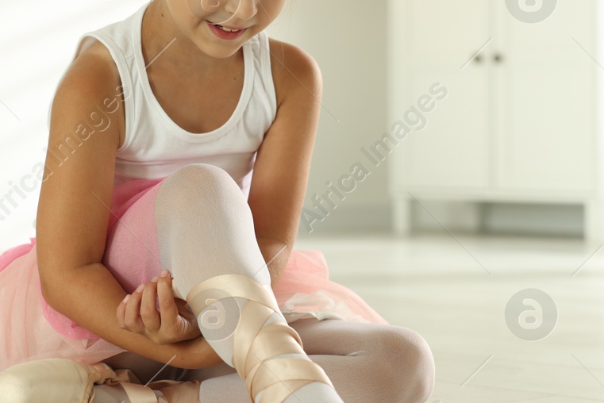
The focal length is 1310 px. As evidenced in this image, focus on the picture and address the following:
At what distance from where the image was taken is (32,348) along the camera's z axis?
137cm

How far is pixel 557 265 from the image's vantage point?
3342 millimetres

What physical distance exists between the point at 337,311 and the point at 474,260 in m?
2.13

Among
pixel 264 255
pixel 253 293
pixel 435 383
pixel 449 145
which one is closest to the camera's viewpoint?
pixel 253 293

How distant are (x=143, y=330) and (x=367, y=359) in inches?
8.8

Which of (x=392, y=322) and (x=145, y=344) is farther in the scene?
(x=392, y=322)

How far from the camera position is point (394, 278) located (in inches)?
119

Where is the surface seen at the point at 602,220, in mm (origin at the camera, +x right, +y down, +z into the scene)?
(950, 60, 4111)

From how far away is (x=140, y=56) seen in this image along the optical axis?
1.39 meters

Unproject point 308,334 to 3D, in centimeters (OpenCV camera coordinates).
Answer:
(1, 13, 134)

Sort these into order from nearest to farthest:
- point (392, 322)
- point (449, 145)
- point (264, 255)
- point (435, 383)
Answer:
point (264, 255) < point (435, 383) < point (392, 322) < point (449, 145)

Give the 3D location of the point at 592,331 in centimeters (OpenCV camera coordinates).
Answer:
(47, 21, 213)

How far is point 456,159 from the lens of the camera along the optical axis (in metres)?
4.48

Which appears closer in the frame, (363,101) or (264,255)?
(264,255)

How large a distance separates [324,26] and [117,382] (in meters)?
3.64

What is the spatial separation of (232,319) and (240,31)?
32 centimetres

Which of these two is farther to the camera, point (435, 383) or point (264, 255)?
point (435, 383)

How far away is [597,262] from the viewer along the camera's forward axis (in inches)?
135

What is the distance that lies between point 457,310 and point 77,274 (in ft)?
4.10

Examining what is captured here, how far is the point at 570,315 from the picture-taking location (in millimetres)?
2345

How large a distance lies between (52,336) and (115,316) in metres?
0.11

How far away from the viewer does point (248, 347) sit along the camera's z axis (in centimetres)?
112

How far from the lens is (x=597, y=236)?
161 inches
